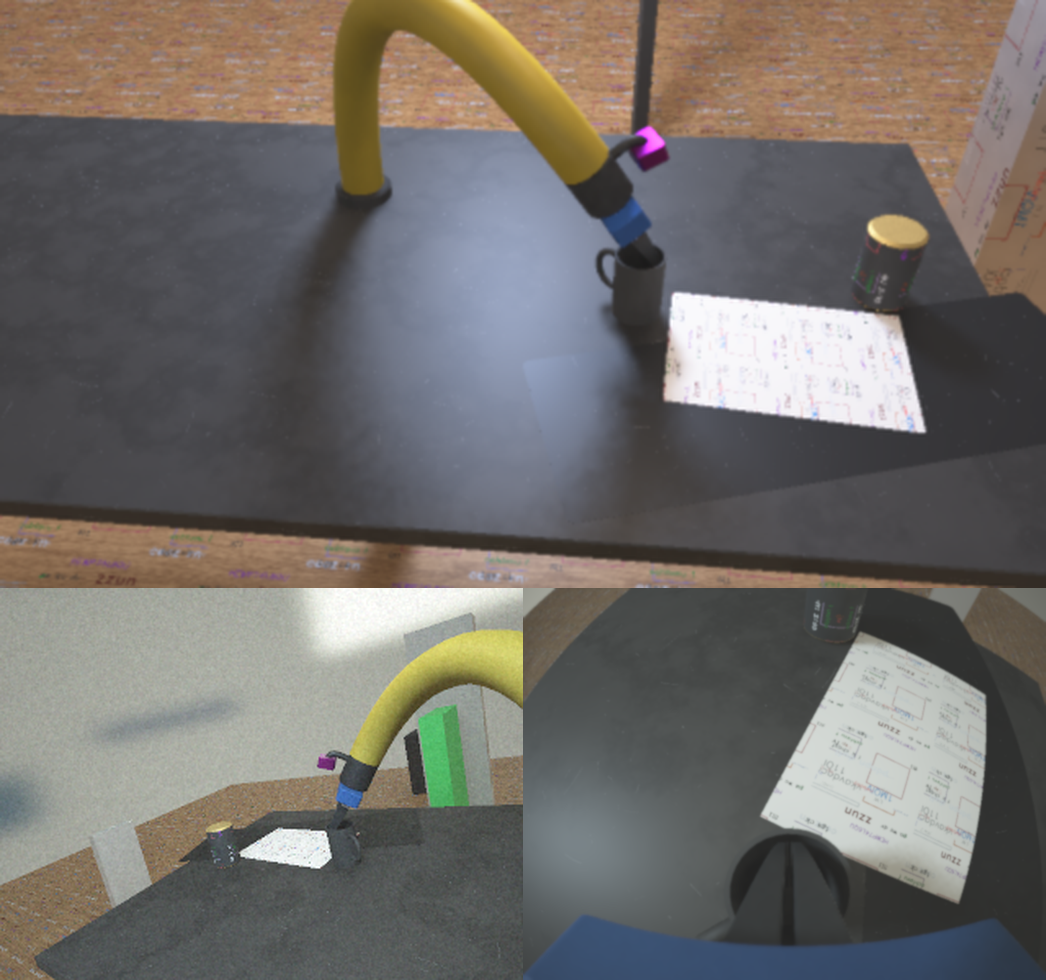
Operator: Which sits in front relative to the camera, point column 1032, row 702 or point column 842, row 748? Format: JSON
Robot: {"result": "point column 842, row 748"}
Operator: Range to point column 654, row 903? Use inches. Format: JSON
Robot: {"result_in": 7.8}
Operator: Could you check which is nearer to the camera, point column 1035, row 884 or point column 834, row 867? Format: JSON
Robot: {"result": "point column 834, row 867"}
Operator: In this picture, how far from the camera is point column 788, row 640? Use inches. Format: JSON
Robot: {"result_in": 12.5}
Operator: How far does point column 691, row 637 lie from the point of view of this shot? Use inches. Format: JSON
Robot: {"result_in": 12.5}
